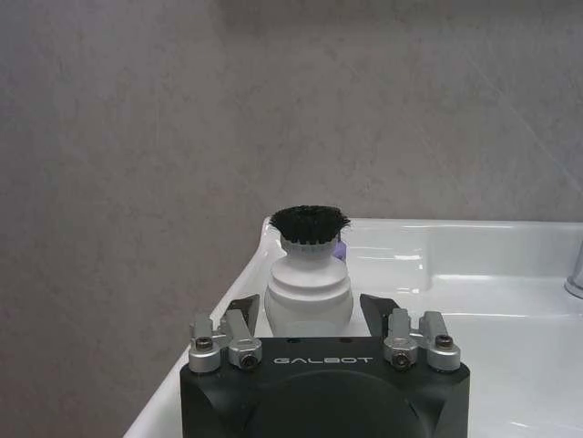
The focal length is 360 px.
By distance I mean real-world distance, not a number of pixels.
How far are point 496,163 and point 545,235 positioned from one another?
0.355ft

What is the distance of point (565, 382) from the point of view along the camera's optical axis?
0.325 meters

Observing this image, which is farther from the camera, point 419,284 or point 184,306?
point 184,306

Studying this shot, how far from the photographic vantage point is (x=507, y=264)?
0.454 metres

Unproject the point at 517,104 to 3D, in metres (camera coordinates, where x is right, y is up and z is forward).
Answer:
(0.275, 0.146, 0.434)

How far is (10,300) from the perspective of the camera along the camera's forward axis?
0.608m

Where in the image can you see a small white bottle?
[308, 294]

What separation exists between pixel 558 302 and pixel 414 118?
0.271 metres

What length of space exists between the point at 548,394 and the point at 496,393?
4.5cm

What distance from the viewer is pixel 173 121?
0.495 metres

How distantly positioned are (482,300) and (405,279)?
87 mm

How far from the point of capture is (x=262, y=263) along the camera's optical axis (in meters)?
0.417

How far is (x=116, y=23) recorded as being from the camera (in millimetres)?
474

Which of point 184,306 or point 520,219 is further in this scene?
point 184,306

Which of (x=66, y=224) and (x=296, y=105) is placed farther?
(x=66, y=224)

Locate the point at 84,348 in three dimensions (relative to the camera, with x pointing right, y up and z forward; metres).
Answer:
(-0.360, -0.214, 0.614)

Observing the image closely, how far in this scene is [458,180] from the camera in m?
0.465

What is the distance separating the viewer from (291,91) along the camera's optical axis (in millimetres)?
465
